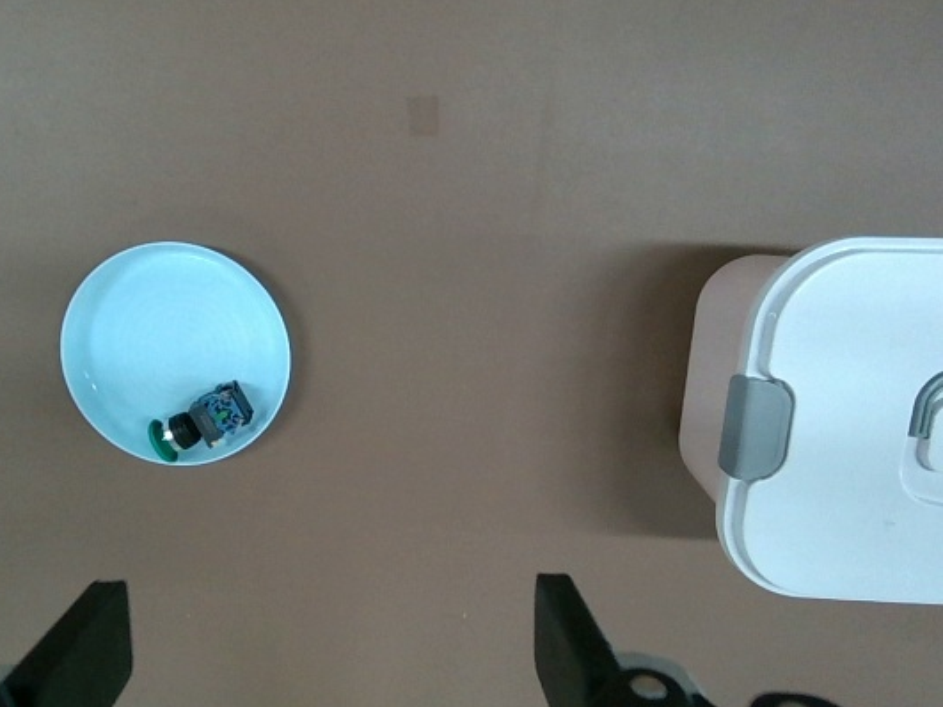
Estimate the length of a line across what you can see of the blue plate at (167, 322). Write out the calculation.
Actual size ≈ 18.5 cm
Opposite edges: (61, 353), (290, 353)
Size in the image = 290 - 61 = 229 px
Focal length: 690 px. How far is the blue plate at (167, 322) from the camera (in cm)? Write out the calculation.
Distance = focal length * actual size / size in the image = 690 * 18.5 / 229 = 55.7 cm
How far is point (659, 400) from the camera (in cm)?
57.5
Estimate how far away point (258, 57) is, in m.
0.522
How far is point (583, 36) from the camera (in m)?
0.518
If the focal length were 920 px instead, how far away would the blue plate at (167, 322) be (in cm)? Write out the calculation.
Distance = focal length * actual size / size in the image = 920 * 18.5 / 229 = 74.3 cm
